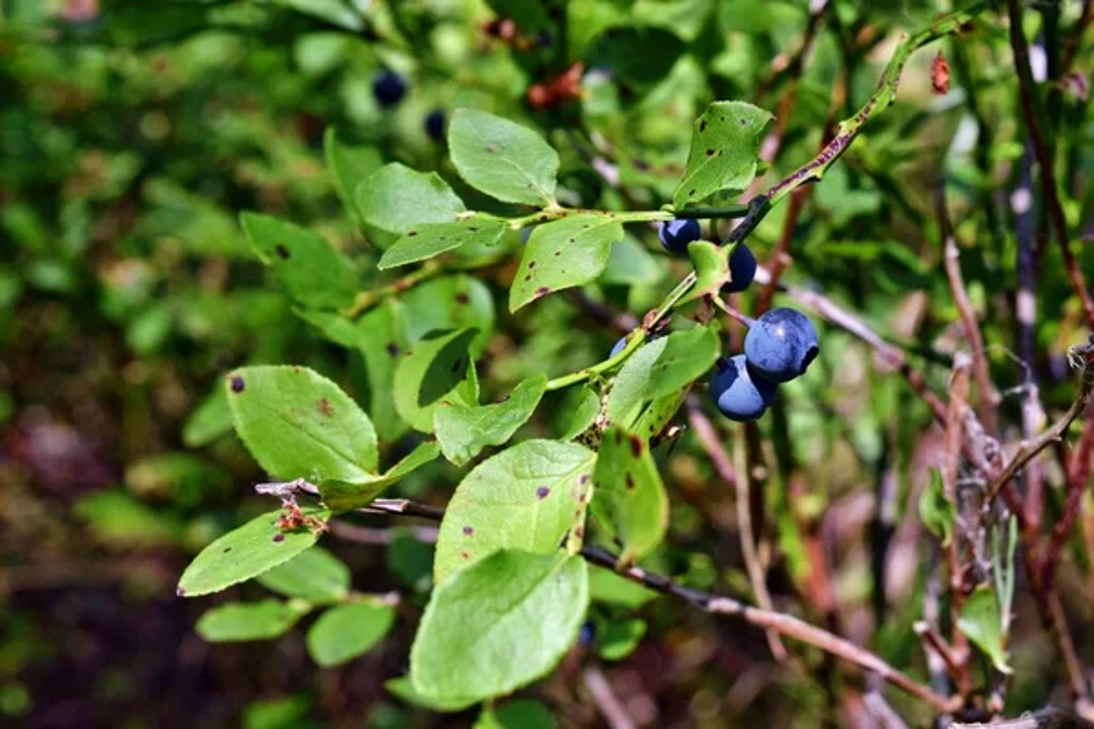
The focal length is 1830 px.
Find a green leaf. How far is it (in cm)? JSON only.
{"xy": [498, 626], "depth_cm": 17.8}
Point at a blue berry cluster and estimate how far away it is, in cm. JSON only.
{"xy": [764, 363], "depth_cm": 19.6}
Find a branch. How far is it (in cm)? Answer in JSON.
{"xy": [722, 609], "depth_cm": 23.9}
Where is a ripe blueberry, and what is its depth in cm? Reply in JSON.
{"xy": [781, 345], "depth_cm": 19.6}
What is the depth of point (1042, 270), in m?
0.287
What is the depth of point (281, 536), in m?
0.201
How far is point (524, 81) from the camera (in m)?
0.302
